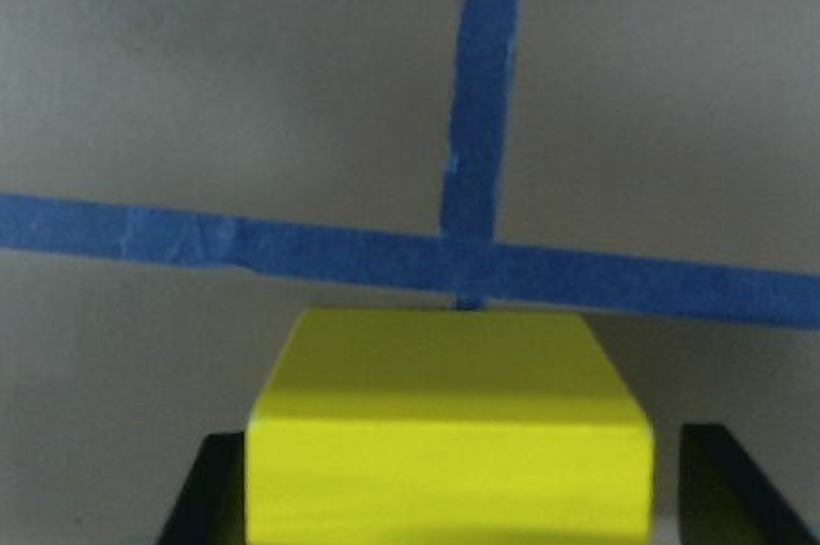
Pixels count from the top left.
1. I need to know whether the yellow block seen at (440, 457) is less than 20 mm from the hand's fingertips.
No.
